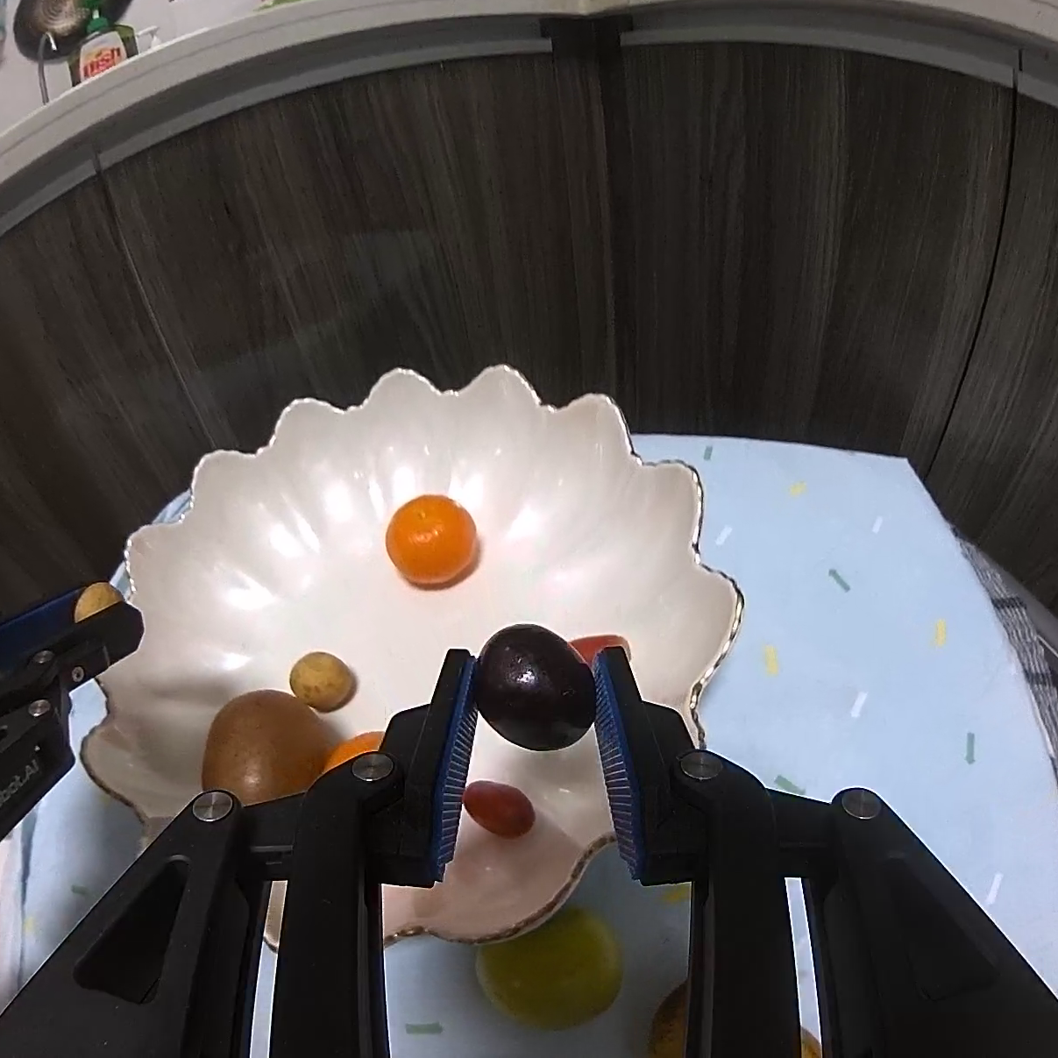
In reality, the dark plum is 29 millimeters wide.
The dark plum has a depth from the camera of 105 millimeters.
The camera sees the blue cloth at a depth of 228 millimeters.
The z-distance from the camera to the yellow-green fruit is 119 millimeters.
